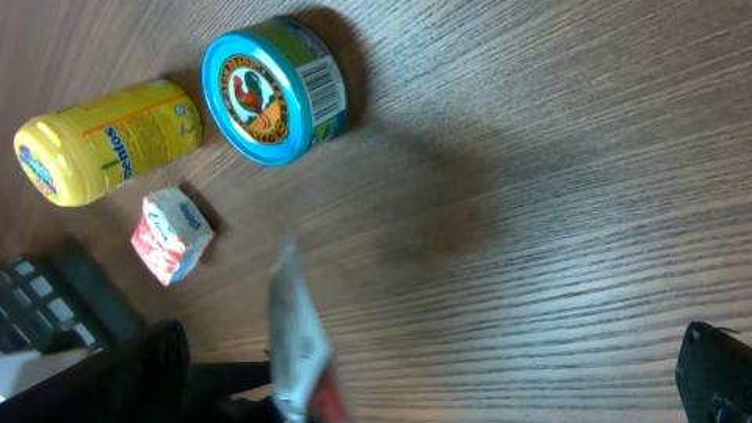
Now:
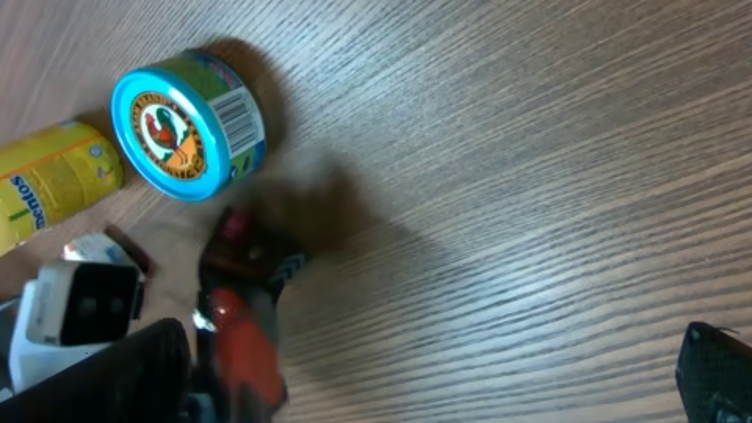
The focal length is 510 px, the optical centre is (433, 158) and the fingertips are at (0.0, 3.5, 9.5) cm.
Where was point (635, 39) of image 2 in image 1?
out of view
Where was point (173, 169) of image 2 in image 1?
[255, 133]
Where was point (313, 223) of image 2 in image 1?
[384, 197]
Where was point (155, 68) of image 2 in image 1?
[247, 32]
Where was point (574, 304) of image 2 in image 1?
[649, 304]
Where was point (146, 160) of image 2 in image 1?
[230, 121]
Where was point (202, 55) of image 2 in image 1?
[292, 22]
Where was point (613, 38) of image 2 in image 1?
[733, 30]
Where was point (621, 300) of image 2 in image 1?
[703, 305]
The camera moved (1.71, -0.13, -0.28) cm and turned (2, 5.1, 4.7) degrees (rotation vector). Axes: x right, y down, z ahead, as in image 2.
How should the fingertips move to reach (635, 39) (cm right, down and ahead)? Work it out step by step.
In image 1: out of view, so can't triangulate
Estimated depth ~ 17.9 cm
Right of the camera = (x - centre x) * depth / focal length = (635 - 433) * 17.9 / 510 = 7.1 cm
Down from the camera = (y - centre y) * depth / focal length = (39 - 158) * 17.9 / 510 = -4.2 cm
From the fingertips = (right, down, depth) - fingertips = (7.1, -4.2, 17.9) - (0.0, 3.5, 9.5) = (7.1, -7.7, 8.4) cm
If I closed now, would that point be between the fingertips? no
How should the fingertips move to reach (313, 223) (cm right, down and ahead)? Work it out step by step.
In image 1: (384, 197)
Lens distortion: small
With the camera's turn undone = (384, 197) rotated by (-2, -5.1, -4.7) degrees = (342, 221)
Shift in x = 342 - 313 = 29 px
Pixels from centre = 342 - 433 = -91 px
Depth = (focal length * move right - pixels from centre * move ahead) / shift = (510 * 1.71 - (-91) * (-0.28)) / 29 = (872.1 - 25.48) / 29 = 846.62 / 29 = 29.2 cm
Right of the camera = (x - centre x) * depth / focal length = (313 - 433) * 29.2 / 510 = -6.9 cm
Down from the camera = (y - centre y) * depth / focal length = (223 - 158) * 29.2 / 510 = 3.7 cm
From the fingertips = (right, down, depth) - fingertips = (-6.9, 3.7, 29.2) - (0.0, 3.5, 9.5) = (-6.9, 0.2, 19.7) cm
If I closed now, would that point be between the fingertips? no
